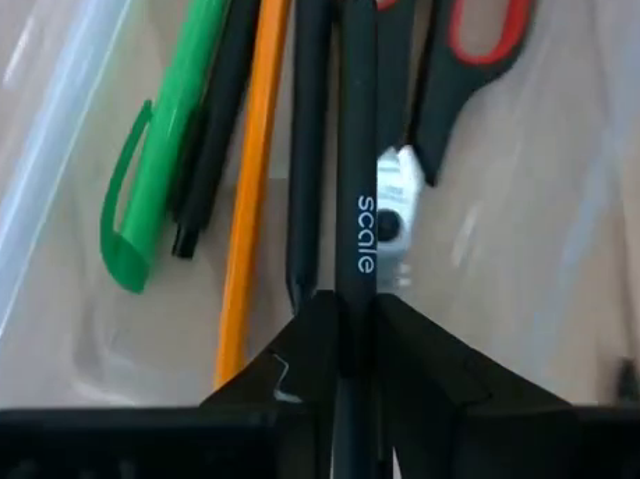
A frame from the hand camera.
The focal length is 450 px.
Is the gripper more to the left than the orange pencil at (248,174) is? Nope.
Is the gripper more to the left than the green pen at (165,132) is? Nope.
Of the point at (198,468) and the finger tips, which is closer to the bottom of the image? The point at (198,468) is closer to the bottom edge than the finger tips.
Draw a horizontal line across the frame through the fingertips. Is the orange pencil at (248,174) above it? Yep.
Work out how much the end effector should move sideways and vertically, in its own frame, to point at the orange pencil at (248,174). Move 1.1 inches left and 1.1 inches up.
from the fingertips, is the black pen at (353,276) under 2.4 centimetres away Yep.
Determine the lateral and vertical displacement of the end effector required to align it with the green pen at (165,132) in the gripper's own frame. It's 2.1 inches left and 1.5 inches up.
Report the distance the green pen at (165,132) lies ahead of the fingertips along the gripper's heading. The green pen at (165,132): 1.4 inches.
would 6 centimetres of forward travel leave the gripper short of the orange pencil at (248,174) Nope.
